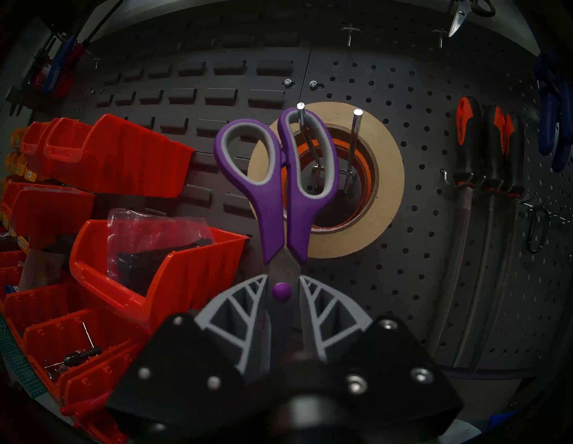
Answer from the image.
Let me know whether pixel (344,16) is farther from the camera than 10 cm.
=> yes
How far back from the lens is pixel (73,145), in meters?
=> about 0.210 m
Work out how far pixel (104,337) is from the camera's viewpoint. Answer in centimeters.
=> about 28.7 cm
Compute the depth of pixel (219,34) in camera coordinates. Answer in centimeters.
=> about 31.6 cm
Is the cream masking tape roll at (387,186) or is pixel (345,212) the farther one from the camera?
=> pixel (345,212)
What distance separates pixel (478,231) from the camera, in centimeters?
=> about 22.1 cm
